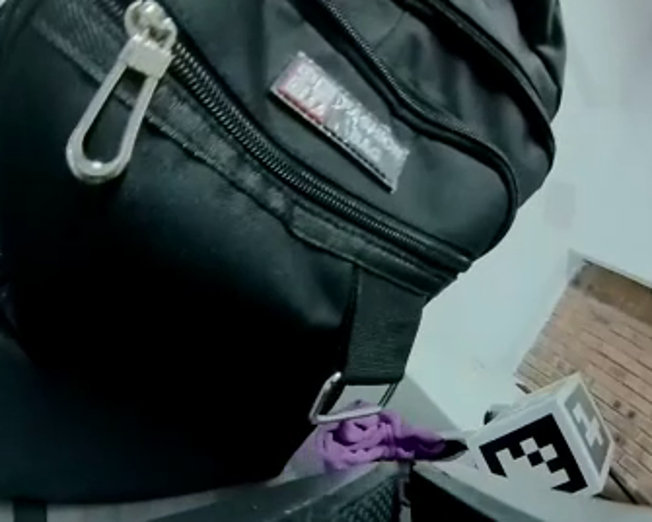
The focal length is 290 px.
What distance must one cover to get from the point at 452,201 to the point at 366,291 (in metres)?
0.061

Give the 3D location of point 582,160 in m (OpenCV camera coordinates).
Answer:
(1.157, -0.545, 1.057)

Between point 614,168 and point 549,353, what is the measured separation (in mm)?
985

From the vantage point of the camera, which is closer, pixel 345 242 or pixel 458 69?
pixel 345 242

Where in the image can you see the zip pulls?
(111,86)

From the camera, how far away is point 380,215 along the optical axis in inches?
4.52

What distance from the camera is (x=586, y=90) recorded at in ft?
3.201

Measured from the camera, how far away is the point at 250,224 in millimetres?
89

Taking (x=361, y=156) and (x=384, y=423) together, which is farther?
(x=384, y=423)

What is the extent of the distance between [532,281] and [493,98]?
1296 millimetres

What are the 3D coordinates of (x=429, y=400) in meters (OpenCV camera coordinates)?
(0.209, 0.290, 0.540)

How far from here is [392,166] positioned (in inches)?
4.79

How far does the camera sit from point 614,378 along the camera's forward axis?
80.0 centimetres

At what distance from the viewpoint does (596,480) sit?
0.086 metres

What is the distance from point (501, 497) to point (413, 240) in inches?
3.85

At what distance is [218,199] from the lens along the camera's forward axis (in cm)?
8.3

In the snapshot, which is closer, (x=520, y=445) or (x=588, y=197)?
(x=520, y=445)

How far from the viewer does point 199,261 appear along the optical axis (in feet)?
0.277

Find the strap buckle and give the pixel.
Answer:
[341,400]
